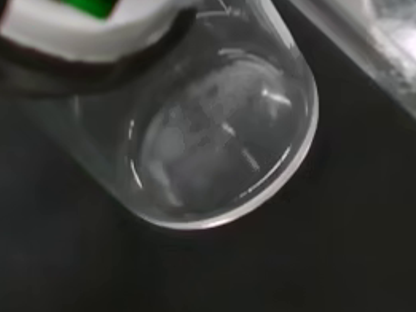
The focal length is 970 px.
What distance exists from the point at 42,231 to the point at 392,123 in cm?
10.6

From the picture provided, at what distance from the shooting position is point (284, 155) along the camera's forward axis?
264 millimetres

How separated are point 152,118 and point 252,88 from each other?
0.03 m

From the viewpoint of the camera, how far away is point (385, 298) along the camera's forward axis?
0.746 ft

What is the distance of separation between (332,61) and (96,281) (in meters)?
0.09

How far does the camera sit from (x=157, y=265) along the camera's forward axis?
0.26 m

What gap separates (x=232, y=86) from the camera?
11.26 inches

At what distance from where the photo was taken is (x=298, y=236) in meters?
0.25

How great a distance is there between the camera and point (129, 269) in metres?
0.27

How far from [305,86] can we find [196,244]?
5.5 cm

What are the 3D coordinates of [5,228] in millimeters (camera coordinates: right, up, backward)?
(-60, -21, -294)

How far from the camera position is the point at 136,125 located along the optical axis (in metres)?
0.29

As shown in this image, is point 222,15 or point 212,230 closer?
point 212,230

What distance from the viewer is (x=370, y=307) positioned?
228 mm

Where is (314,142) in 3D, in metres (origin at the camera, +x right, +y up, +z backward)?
(0.029, 0.004, -0.261)

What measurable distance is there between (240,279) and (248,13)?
0.09 metres

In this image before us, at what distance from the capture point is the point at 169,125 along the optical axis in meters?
0.29

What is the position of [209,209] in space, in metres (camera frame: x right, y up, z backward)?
(0.000, -0.015, -0.264)

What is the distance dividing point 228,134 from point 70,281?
5.9 centimetres
